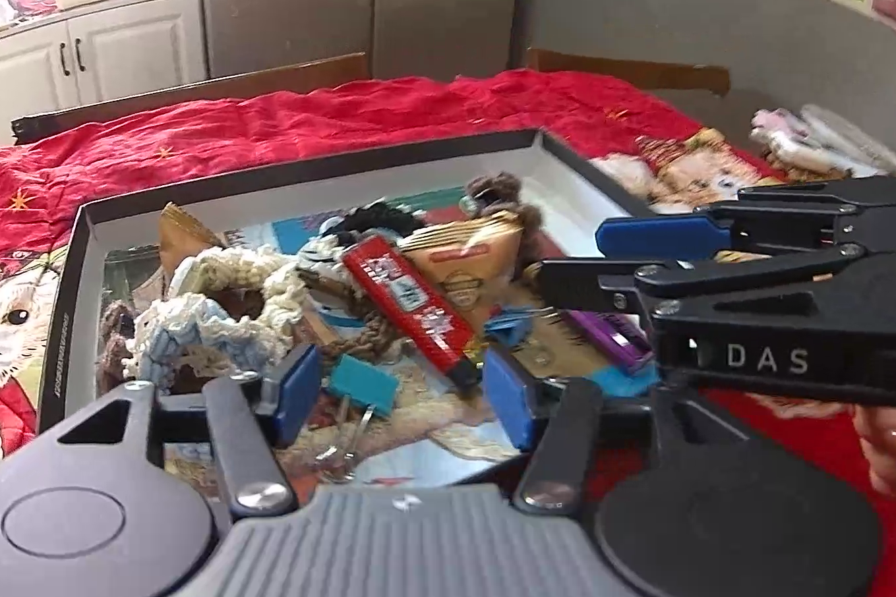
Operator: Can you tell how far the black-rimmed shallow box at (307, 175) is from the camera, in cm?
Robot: 29.4 cm
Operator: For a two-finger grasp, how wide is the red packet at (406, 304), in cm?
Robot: 2.5 cm
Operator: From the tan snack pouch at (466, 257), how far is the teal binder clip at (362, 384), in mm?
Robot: 74 mm
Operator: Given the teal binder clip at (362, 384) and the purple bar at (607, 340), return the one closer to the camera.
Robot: The teal binder clip
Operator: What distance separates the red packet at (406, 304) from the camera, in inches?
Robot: 8.1 in
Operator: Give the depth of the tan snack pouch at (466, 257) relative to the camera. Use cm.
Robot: 22.1 cm
